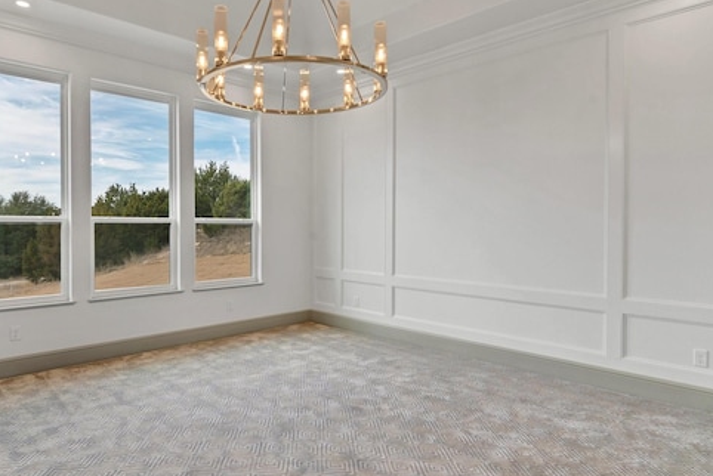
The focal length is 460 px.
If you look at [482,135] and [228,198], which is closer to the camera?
[482,135]

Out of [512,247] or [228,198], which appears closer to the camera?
[512,247]

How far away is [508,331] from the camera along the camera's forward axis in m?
4.54

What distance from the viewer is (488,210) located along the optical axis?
4673mm

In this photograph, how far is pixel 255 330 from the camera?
18.8ft

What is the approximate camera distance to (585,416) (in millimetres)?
3376

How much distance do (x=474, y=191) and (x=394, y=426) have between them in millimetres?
2589

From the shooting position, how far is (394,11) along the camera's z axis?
462cm

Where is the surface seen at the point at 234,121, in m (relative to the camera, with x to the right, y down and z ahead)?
(-1.54, -1.45, 5.65)

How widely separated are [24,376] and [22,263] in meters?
1.00

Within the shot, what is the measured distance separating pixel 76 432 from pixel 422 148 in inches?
162

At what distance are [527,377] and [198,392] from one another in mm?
2825

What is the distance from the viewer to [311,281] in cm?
638

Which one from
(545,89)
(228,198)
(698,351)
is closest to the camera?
(698,351)

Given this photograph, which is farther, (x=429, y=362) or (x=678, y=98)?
(x=429, y=362)

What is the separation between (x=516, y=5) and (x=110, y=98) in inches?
155

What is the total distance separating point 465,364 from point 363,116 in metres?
3.11

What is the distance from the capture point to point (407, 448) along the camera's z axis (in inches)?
109

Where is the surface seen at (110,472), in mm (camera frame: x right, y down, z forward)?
(-1323, 1257, 2356)

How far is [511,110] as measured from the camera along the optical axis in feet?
14.8

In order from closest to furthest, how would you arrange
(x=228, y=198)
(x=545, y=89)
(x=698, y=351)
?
(x=698, y=351) < (x=545, y=89) < (x=228, y=198)

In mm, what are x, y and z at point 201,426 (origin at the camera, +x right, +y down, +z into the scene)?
(-1035, 1256, 2982)

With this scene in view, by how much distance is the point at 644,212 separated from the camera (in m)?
3.78
